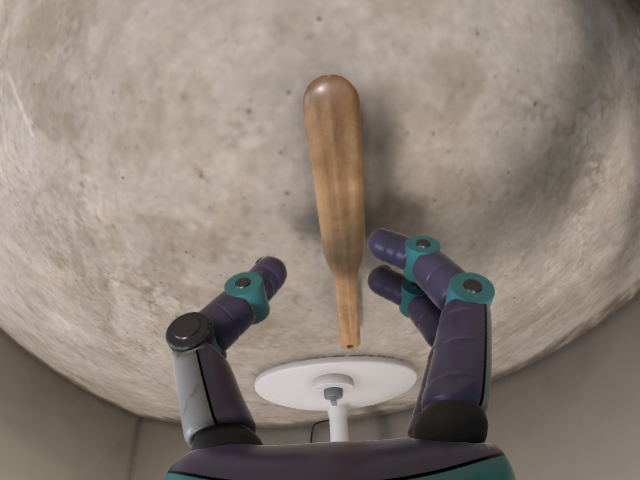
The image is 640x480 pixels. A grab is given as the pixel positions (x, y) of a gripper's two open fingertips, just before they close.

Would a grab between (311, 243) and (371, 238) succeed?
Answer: Yes

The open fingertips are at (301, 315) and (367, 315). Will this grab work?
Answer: No

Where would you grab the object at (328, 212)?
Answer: [[311, 245], [371, 239]]

